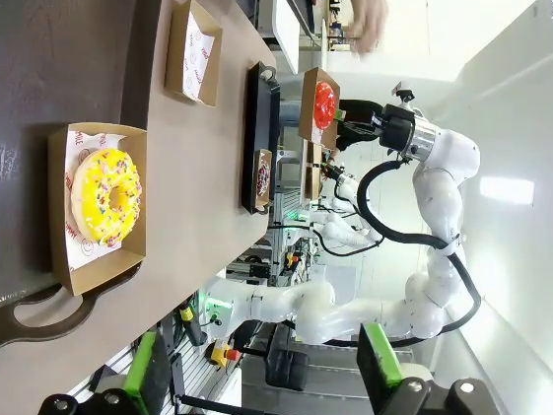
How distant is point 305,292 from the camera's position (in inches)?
41.40

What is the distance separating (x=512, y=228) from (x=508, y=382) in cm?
131.0

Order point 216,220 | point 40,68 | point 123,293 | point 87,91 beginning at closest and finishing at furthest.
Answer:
1. point 40,68
2. point 87,91
3. point 123,293
4. point 216,220

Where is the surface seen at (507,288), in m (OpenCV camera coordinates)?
(1.978, 0.678, 2.556)

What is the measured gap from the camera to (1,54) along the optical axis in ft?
0.631

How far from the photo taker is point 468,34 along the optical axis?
143.47 inches

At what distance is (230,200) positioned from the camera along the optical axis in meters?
0.782

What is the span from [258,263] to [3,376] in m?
2.396

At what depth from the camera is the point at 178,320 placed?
867mm

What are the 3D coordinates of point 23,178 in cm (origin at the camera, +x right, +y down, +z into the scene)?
(-20.4, -2.5, 23.7)

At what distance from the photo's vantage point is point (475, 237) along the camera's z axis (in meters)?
3.332

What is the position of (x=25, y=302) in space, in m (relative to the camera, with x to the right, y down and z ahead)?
(-0.210, 0.078, 0.239)

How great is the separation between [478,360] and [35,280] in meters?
3.559

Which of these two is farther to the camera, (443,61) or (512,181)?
(443,61)

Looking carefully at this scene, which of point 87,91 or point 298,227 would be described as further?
point 298,227

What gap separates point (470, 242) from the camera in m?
3.453

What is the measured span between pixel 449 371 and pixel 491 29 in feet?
13.040

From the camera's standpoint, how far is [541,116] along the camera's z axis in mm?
2193

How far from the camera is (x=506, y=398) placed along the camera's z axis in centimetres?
212.8

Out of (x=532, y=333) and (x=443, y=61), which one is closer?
(x=532, y=333)

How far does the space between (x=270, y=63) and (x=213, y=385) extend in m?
1.119

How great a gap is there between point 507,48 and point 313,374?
4258 millimetres

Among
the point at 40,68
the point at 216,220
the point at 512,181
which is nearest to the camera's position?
the point at 40,68
